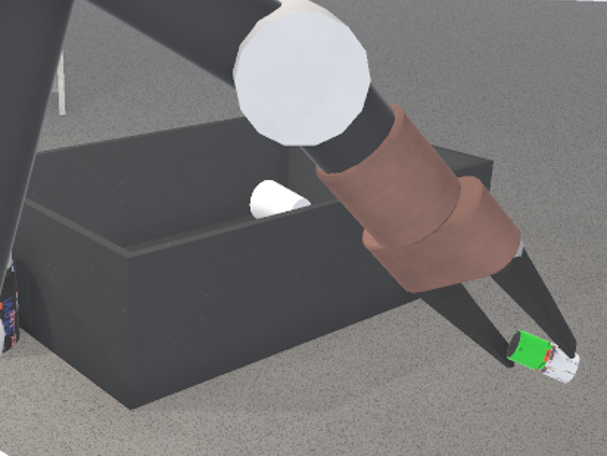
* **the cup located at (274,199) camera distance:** 1.44 metres
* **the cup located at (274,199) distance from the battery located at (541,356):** 0.74 metres
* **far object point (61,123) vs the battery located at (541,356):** Point (61,123)
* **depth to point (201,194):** 1.43 metres
